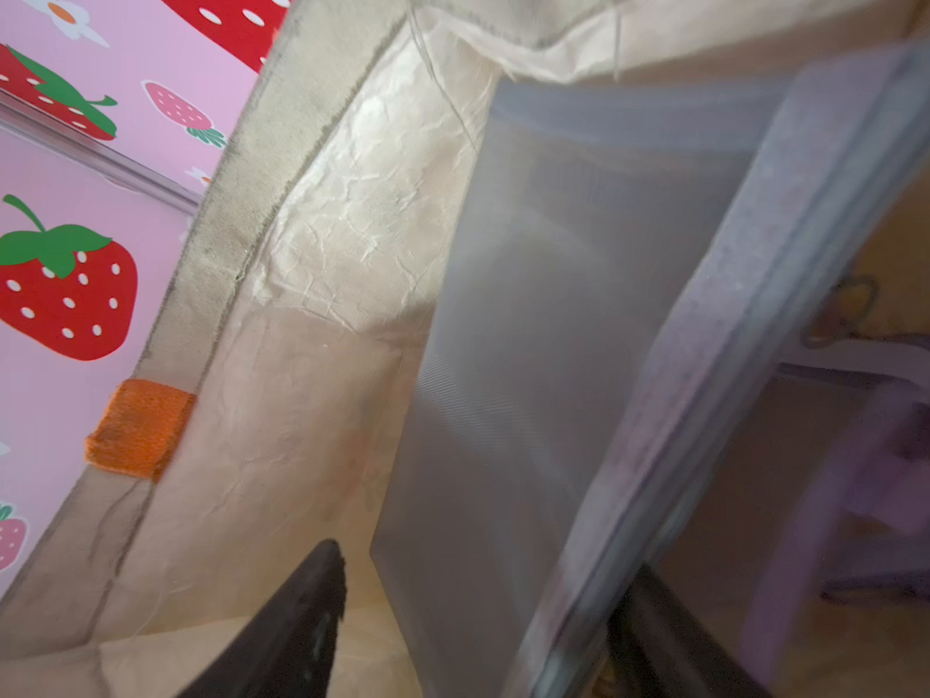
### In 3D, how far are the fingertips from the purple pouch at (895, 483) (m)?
0.124

